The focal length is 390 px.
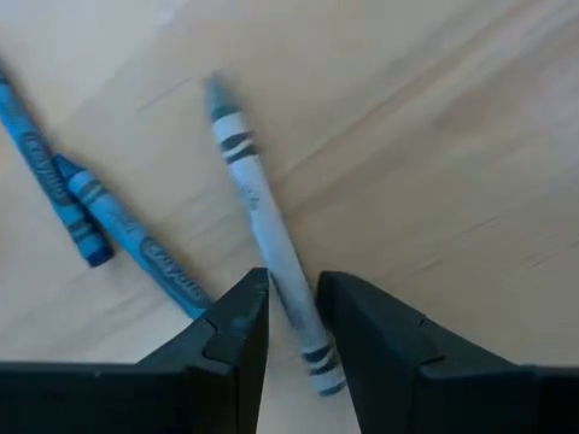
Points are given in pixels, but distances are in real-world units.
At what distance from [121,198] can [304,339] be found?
7.0cm

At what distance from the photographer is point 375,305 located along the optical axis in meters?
0.081

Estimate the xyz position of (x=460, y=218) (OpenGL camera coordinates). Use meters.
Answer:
(0.039, 0.000, -0.091)

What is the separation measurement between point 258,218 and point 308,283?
0.022m

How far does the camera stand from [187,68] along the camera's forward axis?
10.7 centimetres

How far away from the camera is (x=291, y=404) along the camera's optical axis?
0.112m

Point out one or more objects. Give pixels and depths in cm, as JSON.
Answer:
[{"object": "grey crayon", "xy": [257, 204], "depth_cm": 10.1}]

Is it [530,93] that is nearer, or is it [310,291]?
[530,93]

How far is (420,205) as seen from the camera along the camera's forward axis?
0.307 ft

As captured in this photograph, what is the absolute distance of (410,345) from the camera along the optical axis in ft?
0.212

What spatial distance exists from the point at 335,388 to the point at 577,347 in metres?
0.057

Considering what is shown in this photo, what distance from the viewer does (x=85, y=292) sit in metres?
0.130

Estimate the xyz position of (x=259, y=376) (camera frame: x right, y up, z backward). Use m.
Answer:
(-0.006, -0.033, -0.081)

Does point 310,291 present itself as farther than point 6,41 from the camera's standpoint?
No

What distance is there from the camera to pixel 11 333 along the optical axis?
14.5 cm

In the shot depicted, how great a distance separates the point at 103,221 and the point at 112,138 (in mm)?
26

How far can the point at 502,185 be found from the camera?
3.46 inches

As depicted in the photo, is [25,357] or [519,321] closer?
[519,321]
